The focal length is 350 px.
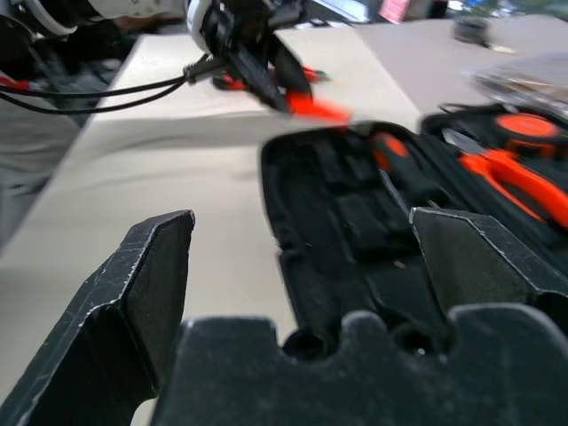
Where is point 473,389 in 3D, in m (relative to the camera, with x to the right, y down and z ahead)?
(0.023, 0.022, 0.042)

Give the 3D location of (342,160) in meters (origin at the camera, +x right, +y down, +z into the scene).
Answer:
(0.056, -0.045, 0.310)

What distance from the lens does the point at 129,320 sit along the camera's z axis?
0.058m

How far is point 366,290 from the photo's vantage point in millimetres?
221

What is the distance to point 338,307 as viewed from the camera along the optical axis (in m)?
0.212

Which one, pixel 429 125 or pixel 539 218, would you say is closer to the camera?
pixel 539 218

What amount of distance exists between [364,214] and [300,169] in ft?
0.239

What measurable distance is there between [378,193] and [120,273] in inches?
9.79

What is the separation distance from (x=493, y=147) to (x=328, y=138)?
146 mm

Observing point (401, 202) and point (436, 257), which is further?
point (401, 202)

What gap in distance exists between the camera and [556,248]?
227mm

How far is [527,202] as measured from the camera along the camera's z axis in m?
0.256

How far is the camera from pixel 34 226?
0.316m

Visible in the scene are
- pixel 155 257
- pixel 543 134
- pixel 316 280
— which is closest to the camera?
pixel 155 257

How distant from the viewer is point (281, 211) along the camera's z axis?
26.6 cm

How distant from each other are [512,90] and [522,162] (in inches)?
8.08

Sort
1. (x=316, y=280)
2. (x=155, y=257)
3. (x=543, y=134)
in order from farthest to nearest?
(x=543, y=134) → (x=316, y=280) → (x=155, y=257)

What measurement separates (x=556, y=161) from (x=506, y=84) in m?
0.213

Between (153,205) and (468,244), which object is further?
(153,205)

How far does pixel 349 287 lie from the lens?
223 millimetres

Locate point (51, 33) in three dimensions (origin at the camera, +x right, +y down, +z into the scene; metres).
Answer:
(-0.215, -0.167, 0.325)

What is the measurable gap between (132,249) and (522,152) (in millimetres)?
334

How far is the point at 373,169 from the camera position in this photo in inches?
11.92
